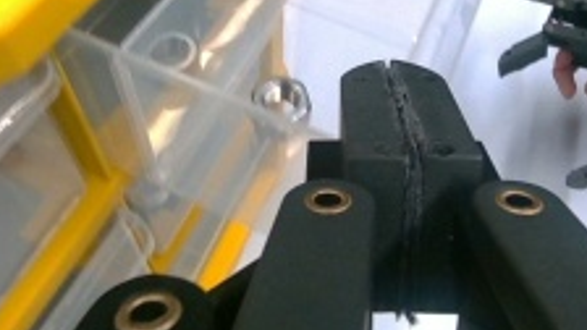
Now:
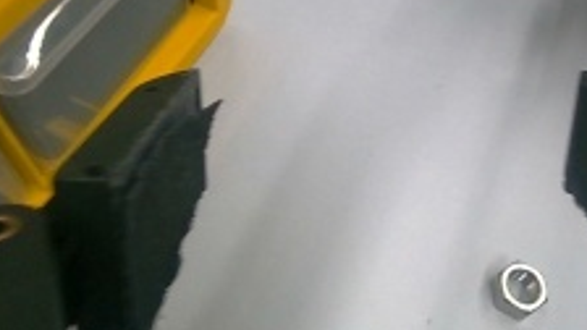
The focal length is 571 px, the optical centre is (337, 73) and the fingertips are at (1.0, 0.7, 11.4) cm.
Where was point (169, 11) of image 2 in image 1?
[252, 169]
